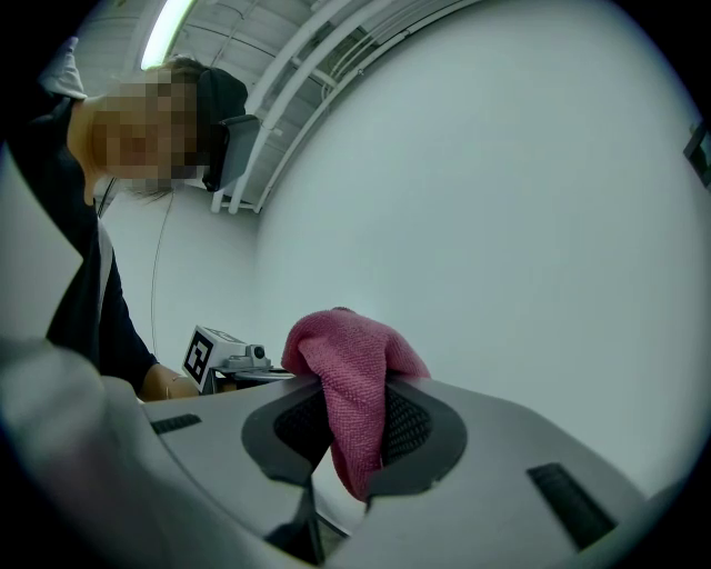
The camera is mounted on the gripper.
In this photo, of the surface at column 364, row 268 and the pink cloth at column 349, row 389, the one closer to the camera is the pink cloth at column 349, row 389.
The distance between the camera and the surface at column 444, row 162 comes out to 33.0cm.
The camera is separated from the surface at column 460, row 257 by 29.7cm.
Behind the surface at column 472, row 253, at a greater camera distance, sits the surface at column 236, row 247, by 108.9cm.
